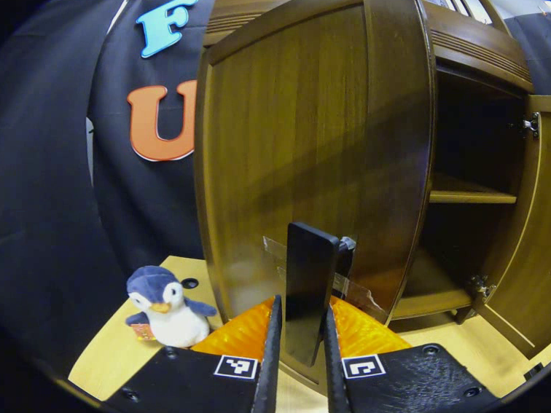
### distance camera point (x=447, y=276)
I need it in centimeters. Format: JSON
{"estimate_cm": 44.1}

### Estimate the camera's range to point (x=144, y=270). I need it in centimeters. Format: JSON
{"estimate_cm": 33.1}

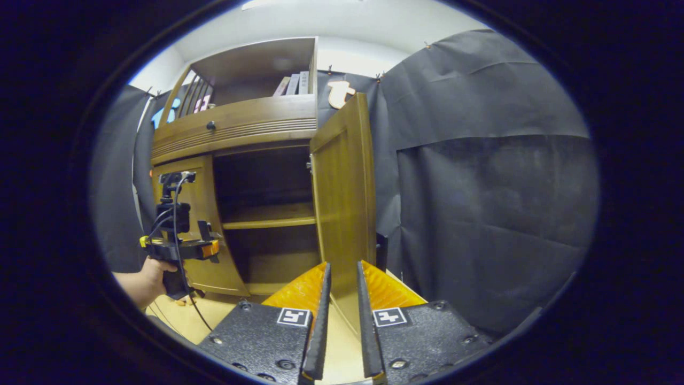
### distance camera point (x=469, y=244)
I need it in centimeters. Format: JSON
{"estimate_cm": 57.2}

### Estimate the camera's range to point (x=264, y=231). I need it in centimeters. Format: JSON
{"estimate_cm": 77.9}

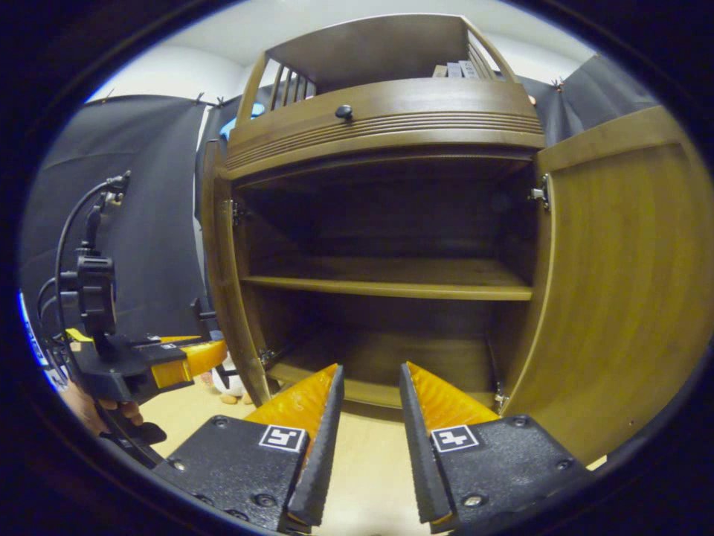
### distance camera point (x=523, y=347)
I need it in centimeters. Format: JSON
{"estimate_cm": 28.6}

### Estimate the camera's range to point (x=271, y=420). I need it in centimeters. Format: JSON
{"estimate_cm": 7.9}

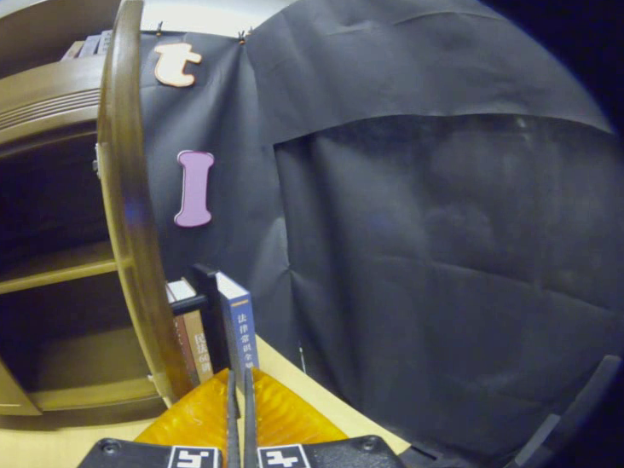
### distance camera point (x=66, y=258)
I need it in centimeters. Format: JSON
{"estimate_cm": 33.6}

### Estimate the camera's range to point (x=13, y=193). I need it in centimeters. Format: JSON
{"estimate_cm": 35.3}

